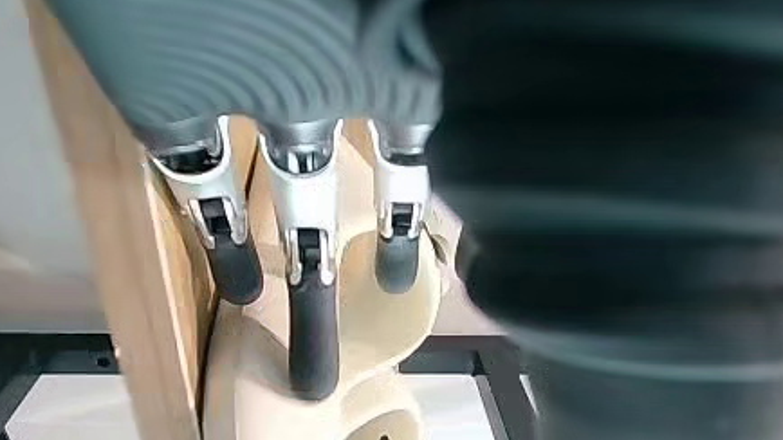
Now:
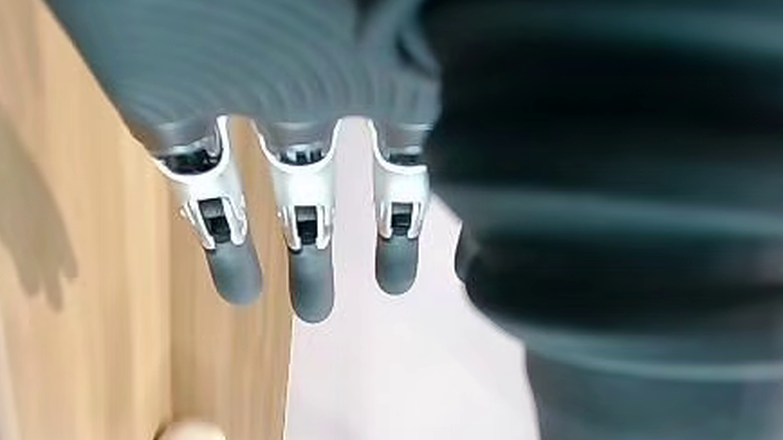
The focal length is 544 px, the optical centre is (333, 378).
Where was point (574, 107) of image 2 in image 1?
on the gripper
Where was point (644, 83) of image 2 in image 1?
on the gripper
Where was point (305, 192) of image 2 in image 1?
moved
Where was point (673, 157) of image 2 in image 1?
on the gripper
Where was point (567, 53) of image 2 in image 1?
on the gripper
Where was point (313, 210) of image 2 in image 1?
moved
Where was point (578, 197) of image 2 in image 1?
on the gripper
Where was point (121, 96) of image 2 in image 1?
on the gripper
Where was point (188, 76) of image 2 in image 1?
on the gripper
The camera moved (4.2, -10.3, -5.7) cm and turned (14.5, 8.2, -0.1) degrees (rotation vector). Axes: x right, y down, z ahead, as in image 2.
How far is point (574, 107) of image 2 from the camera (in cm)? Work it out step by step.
Same point in image 1: it moves with the camera, so can't triangulate
Depth by eye ≈ 4.2 cm
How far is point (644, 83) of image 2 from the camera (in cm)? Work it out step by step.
Same point in image 1: it moves with the camera, so can't triangulate
Depth by eye ≈ 3.9 cm
